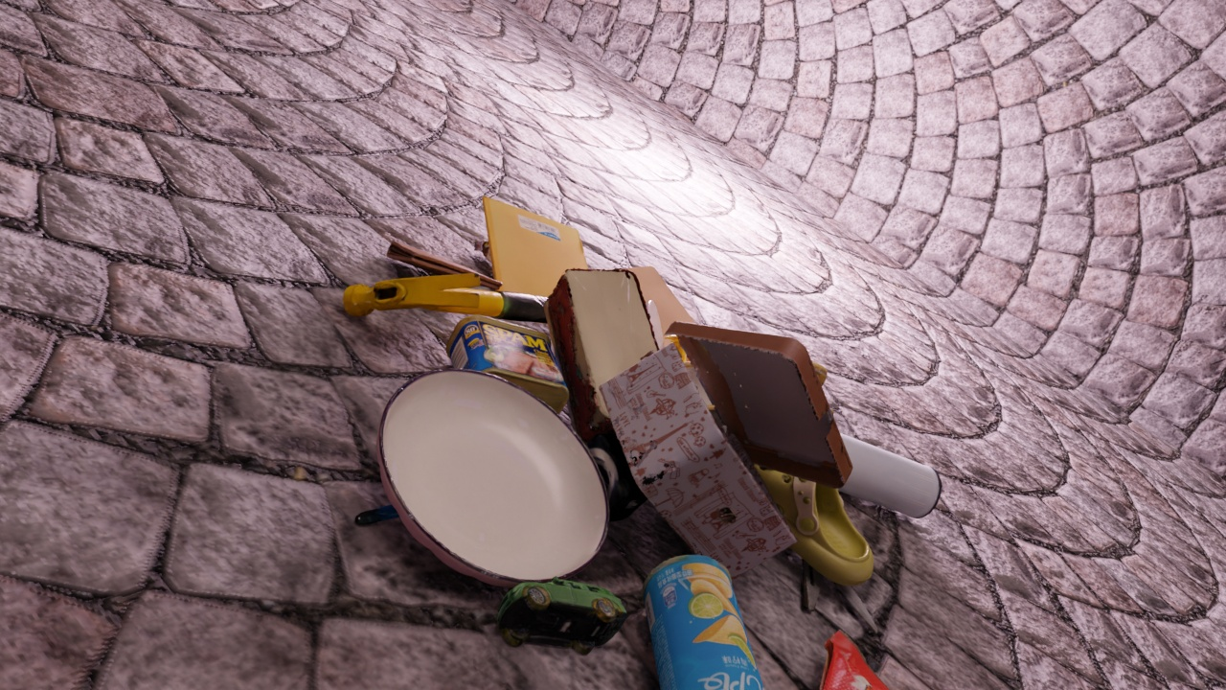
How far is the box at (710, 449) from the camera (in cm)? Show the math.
Edge pixels: (671, 325), (795, 543)
Physical size ≈ 21.3 cm
Size in the image = √((795 − 671)² + (543 − 325)²) = 251 px
Focal length ≈ 880 px
Depth = focal length × physical size ÷ size in the image = 880 × 21.3 ÷ 251 = 74.7 cm
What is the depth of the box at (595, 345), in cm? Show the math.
Edge pixels: (569, 269), (612, 430)
Physical size ≈ 16.1 cm
Size in the image = √((612 − 569)² + (430 − 269)²) = 167 px
Depth = focal length × physical size ÷ size in the image = 880 × 16.1 ÷ 167 = 84.8 cm
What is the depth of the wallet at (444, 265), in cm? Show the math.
Edge pixels: (388, 247), (498, 289)
Physical size ≈ 12.5 cm
Size in the image = √((498 − 388)² + (289 − 247)²) = 118 px
Depth = focal length × physical size ÷ size in the image = 880 × 12.5 ÷ 118 = 93.2 cm
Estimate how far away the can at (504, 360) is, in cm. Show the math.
Edge pixels: (447, 341), (568, 394)
Physical size ≈ 12.4 cm
Size in the image = √((568 − 447)² + (394 − 341)²) = 132 px
Depth = focal length × physical size ÷ size in the image = 880 × 12.4 ÷ 132 = 82.7 cm
